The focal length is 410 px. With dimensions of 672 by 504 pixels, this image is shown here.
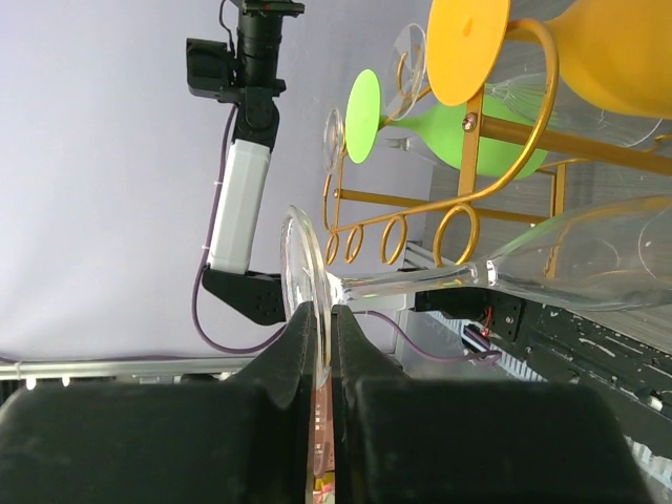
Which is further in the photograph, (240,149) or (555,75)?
(240,149)

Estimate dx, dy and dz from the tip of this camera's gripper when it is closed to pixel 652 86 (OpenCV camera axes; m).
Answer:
(0.172, -0.108, 0.066)

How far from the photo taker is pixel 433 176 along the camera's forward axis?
0.896 meters

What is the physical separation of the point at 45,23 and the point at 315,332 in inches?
34.78

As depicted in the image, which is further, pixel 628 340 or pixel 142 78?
pixel 142 78

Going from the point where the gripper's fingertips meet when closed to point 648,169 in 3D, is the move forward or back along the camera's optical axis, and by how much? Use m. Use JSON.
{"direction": "forward", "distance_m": 0.089}

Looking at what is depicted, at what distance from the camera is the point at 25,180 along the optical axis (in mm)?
756

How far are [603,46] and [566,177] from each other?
38.3cm

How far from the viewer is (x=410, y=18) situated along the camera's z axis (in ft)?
2.863

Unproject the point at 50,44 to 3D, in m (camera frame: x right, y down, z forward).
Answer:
(-0.495, -0.376, 0.722)

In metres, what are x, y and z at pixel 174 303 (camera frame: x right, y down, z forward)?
(-0.333, 0.101, 0.880)

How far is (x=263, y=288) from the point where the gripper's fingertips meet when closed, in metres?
0.397

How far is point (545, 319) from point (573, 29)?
1.484ft

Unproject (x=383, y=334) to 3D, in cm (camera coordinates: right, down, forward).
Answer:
(13.2, 19.1, 101.9)

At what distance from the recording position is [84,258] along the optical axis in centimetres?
81.2

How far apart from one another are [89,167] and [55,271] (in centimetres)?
21.7

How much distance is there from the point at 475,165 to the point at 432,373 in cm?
73.1

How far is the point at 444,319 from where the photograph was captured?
32.31 inches

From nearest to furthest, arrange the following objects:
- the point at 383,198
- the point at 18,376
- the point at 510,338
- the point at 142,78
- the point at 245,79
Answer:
1. the point at 383,198
2. the point at 245,79
3. the point at 510,338
4. the point at 142,78
5. the point at 18,376

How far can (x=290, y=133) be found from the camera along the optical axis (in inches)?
34.06

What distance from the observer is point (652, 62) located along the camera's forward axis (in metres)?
0.207

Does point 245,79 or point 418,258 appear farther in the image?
point 418,258

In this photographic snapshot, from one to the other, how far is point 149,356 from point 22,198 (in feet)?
1.295

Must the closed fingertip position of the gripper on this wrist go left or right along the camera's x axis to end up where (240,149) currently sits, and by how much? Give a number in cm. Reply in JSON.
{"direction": "left", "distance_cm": 11.7}

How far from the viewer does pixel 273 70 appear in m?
0.552

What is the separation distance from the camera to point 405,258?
0.995 m

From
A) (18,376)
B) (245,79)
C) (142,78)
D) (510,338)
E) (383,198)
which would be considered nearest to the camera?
(383,198)
